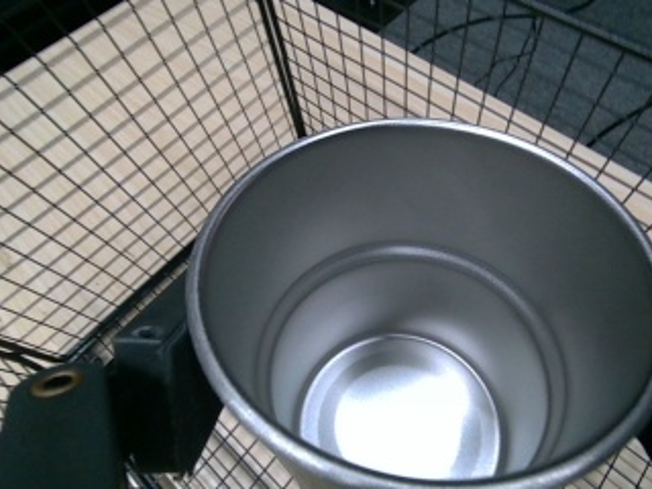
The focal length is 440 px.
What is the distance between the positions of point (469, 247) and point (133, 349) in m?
0.073

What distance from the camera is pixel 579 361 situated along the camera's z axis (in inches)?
3.13

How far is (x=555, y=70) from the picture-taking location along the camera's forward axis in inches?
43.12

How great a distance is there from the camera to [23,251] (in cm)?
31.2

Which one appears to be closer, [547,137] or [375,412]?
[375,412]

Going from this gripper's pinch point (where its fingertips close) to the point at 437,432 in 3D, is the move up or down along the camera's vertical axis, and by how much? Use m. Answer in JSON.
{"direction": "down", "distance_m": 0.039}

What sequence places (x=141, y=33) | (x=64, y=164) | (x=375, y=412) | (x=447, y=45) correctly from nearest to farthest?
1. (x=375, y=412)
2. (x=64, y=164)
3. (x=141, y=33)
4. (x=447, y=45)

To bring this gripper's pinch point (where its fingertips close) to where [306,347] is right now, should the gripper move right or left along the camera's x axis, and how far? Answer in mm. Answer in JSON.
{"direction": "left", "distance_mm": 24}

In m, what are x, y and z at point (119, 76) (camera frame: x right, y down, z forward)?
(-0.171, -0.140, 0.384)

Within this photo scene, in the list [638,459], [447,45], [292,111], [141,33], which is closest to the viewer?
[638,459]

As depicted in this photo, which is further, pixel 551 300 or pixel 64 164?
pixel 64 164

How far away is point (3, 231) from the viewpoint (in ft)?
1.061

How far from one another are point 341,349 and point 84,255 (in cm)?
24.5

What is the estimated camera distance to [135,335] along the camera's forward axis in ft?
0.214

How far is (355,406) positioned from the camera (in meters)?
0.111

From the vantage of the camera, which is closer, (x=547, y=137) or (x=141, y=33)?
(x=547, y=137)

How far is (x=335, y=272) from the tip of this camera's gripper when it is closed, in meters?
0.017

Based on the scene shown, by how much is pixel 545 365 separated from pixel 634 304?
0.098 ft

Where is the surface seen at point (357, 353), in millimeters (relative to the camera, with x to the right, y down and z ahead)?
(9, 30, 120)

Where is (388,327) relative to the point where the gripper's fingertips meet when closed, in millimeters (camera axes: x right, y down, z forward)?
(-2, 16, 10)

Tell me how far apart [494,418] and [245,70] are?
33.8 cm

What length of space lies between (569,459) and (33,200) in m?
0.373

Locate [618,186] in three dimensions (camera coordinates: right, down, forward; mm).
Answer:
(192, -38, 273)

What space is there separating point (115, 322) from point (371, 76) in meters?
0.250

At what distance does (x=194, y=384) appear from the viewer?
0.072 metres

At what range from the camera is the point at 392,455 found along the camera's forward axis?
0.102 metres

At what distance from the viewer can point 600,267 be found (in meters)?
0.074
